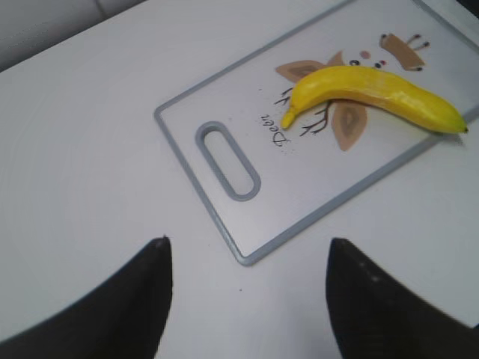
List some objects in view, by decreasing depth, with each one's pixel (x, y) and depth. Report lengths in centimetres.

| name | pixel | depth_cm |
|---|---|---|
| white cutting board | [303, 177] | 40.0 |
| yellow banana | [388, 91] | 39.4 |

